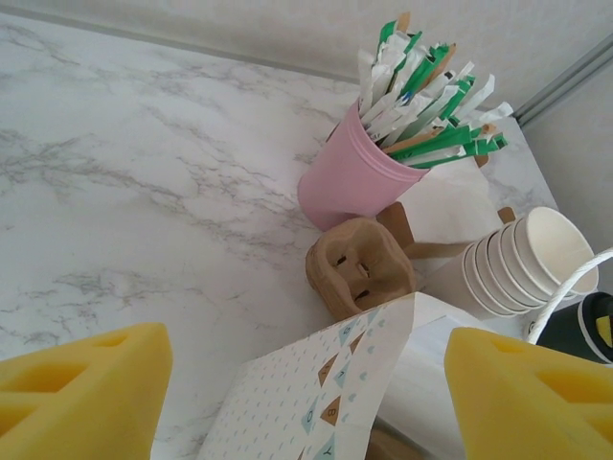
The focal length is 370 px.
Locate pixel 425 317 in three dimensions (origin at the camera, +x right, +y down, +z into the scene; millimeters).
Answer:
(50, 37, 155)

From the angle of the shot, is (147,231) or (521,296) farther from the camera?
(147,231)

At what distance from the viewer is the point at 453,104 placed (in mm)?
317

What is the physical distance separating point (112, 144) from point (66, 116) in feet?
0.187

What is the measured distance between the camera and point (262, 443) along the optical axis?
20.5 cm

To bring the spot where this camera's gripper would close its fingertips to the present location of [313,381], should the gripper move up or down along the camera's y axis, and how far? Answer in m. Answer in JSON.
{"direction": "down", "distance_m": 0.049}

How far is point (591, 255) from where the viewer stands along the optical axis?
0.357 meters

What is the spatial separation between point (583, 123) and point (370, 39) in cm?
48.7

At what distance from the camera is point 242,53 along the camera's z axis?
22.74 inches

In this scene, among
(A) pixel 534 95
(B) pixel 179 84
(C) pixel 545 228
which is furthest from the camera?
(A) pixel 534 95

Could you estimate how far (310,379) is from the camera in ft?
0.649

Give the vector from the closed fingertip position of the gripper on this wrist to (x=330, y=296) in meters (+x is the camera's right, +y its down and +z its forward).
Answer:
(0.025, 0.037, 0.277)

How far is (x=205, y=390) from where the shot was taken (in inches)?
13.76

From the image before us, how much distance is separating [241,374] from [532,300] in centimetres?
28.0

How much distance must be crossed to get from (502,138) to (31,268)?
1.441ft

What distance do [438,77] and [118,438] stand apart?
1.272 ft

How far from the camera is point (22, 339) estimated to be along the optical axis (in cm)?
31.2

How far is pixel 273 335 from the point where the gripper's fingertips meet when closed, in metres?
0.315

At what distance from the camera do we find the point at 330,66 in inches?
24.80

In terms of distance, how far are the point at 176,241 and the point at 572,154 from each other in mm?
792

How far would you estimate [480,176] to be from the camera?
0.595 meters

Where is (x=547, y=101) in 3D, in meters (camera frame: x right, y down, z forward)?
(0.517, -0.273, 0.788)

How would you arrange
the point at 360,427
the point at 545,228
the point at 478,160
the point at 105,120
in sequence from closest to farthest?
the point at 360,427 < the point at 545,228 < the point at 105,120 < the point at 478,160

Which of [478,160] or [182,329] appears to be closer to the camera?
[182,329]

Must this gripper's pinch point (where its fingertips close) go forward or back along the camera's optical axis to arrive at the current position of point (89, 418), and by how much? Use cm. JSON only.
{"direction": "back", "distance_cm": 3.3}

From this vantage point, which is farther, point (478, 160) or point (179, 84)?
point (478, 160)

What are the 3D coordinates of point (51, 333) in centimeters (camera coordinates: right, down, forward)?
(-22.0, 9.1, 32.1)
